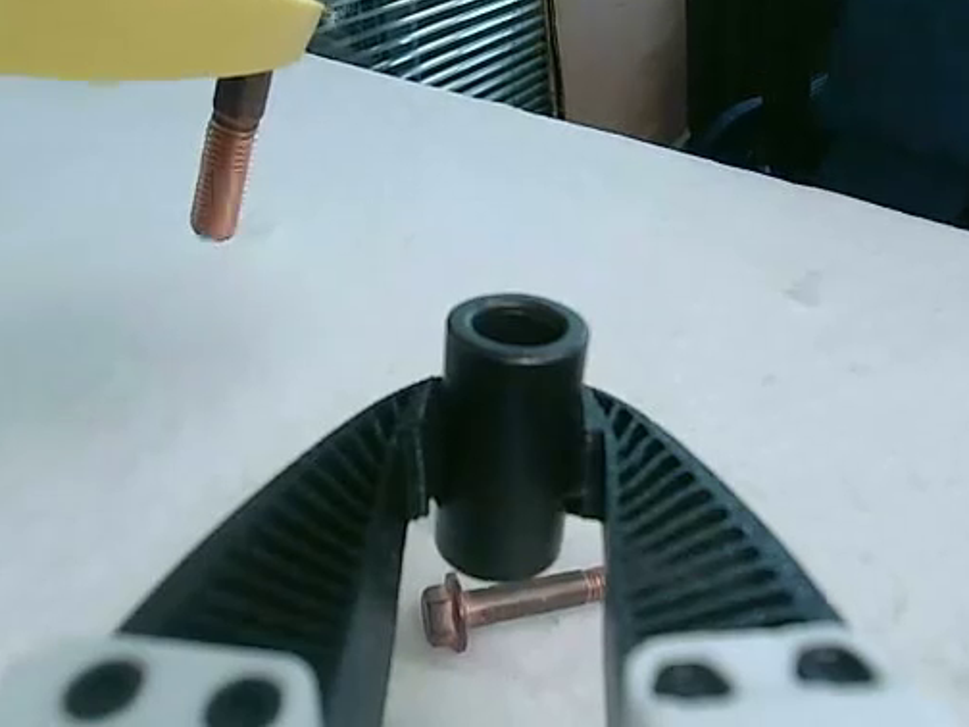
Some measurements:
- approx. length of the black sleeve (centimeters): 4.3
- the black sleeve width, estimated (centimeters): 2.1
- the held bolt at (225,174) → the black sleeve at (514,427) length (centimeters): 9.0
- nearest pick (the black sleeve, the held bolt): black sleeve
